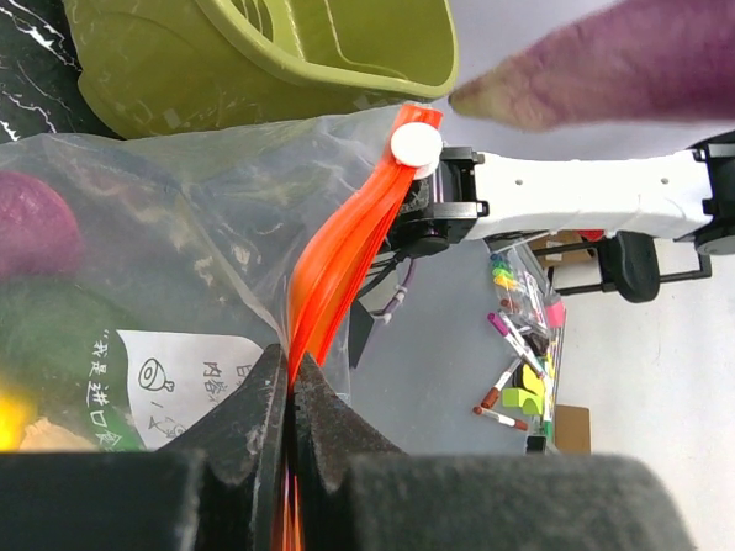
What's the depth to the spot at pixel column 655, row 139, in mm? Close to 691 millimeters.
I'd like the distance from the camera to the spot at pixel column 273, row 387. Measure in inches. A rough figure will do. It's roughly 4 inches from the lens.
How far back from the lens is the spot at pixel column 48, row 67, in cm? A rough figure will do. 34 centimeters from the camera.
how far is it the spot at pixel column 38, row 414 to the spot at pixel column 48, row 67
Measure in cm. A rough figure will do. ~24 centimeters
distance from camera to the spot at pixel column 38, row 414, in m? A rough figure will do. 0.23 meters.
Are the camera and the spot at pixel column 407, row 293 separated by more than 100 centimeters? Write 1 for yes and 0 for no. 0
